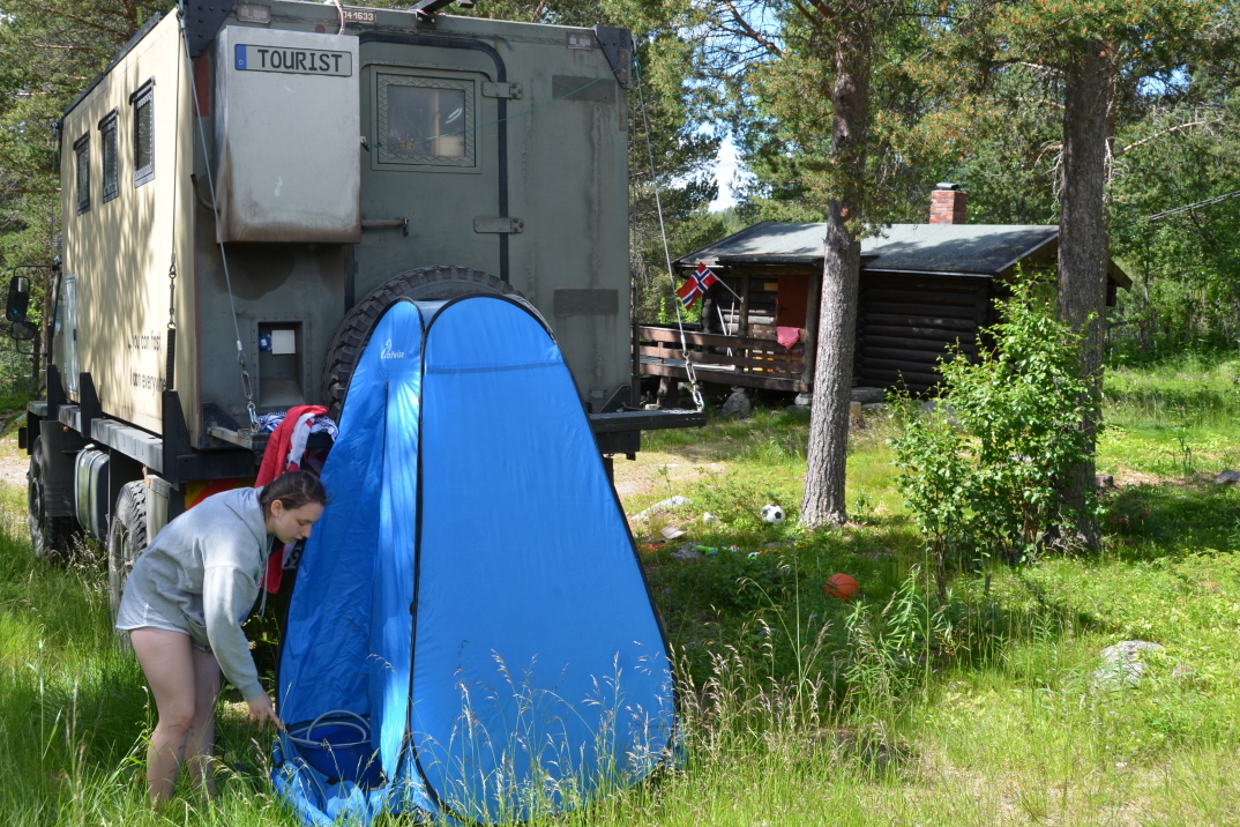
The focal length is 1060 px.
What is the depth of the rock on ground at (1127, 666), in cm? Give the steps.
Edge pixels: (1103, 650), (1161, 649)
Physical size ~ 30.9 cm
Apparent size = sqrt((1161 - 1103)**2 + (650 - 649)**2) = 58 px
Depth = focal length * physical size / apparent size = 1060 * 30.9 / 58 = 564.7 cm
